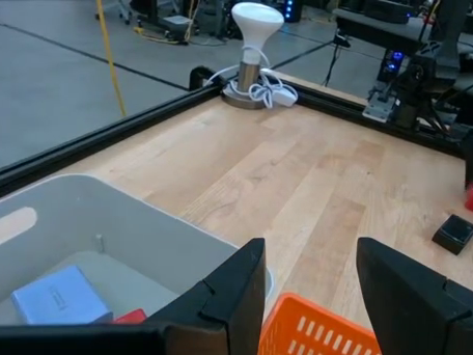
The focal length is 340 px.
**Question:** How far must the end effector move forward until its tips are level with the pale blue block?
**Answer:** About 0.098 meters along the axis.

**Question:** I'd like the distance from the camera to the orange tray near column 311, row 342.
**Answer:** Close to 0.243 meters.

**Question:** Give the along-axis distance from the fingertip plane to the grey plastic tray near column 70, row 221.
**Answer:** 0.160 meters along the approach axis.

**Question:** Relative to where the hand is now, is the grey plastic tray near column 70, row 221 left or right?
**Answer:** Left, no doubt.

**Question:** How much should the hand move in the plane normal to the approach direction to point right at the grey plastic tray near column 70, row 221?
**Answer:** To center the grey plastic tray near column 70, row 221 on the tool axis, the gripper moves 0.188 meters to the left and 0.066 meters down.

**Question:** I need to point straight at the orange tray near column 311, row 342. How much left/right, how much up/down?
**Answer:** Approximately 0.014 meters to the right and 0.131 meters down.

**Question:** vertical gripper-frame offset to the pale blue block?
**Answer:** Target offset 0.098 meters down.

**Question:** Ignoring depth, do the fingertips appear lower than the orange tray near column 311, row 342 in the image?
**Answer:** No.

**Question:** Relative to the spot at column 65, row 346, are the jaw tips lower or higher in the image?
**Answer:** In the image, the jaw tips appear higher than the spot at column 65, row 346.

